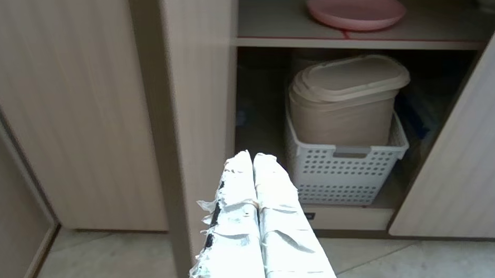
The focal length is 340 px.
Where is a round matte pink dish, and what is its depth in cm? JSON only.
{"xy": [350, 10], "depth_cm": 73.9}
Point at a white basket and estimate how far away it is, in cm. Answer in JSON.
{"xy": [339, 173], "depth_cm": 82.0}
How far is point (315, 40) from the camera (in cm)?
64.4
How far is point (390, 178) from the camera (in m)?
0.927
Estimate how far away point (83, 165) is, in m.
0.746
